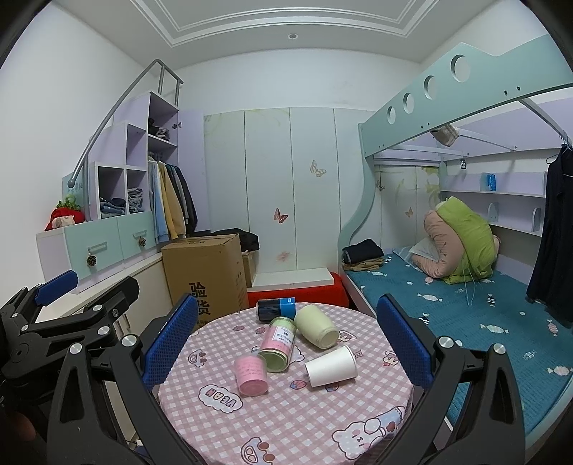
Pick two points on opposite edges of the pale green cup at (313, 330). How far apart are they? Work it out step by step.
Actual size ~ 7.4 cm
Opposite edges: (305, 339), (328, 316)
Size in the image = sqrt((328 - 305)**2 + (339 - 316)**2) = 33 px
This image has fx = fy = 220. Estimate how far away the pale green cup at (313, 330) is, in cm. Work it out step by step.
Depth = focal length * actual size / size in the image = 220 * 7.4 / 33 = 49.3 cm
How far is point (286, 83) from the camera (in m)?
1.688
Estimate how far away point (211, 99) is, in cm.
169.4
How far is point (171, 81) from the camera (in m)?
1.624
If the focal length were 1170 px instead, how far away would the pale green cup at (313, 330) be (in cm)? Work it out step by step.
Depth = focal length * actual size / size in the image = 1170 * 7.4 / 33 = 262.4 cm
